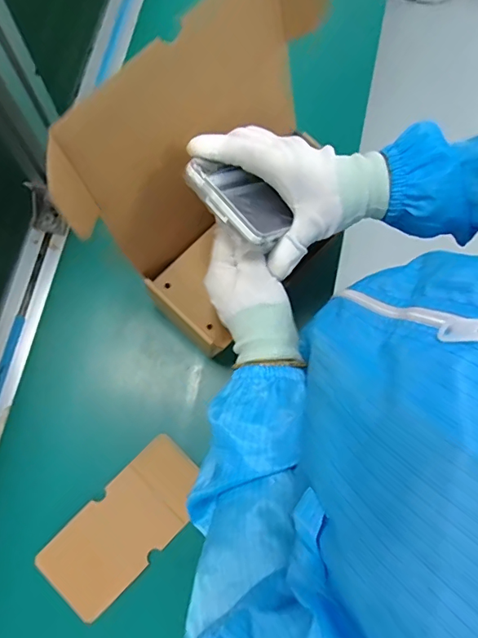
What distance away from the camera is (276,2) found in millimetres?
376

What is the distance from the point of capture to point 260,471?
12.33 inches

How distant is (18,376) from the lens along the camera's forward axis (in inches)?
19.48

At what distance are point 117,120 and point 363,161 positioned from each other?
7.33 inches

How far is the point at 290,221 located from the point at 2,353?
337 millimetres

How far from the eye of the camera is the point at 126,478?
0.468 m

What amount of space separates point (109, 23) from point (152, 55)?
34.4 cm

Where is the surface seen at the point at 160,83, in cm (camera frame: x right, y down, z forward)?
(-5.8, -17.5, 35.6)

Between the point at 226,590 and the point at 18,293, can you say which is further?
the point at 18,293

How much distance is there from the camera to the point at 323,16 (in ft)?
1.301

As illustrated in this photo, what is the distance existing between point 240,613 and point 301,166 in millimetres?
296

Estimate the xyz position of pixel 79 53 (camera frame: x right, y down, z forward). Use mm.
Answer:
(-201, -335, 604)

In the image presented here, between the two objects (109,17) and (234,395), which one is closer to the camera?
(234,395)

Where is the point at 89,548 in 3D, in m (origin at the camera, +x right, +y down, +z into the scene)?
(-0.143, 0.219, 0.450)

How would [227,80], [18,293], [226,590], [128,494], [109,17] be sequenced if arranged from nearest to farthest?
[226,590] → [227,80] → [128,494] → [18,293] → [109,17]

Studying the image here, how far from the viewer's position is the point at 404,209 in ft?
1.211

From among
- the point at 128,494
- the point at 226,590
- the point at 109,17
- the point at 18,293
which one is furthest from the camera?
the point at 109,17

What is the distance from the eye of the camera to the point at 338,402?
240mm

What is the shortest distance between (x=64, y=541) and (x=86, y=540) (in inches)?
0.84

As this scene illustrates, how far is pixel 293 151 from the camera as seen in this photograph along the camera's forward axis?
0.361m

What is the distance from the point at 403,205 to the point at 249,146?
4.92 inches

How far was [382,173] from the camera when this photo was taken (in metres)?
0.366

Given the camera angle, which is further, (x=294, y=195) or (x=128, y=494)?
(x=128, y=494)
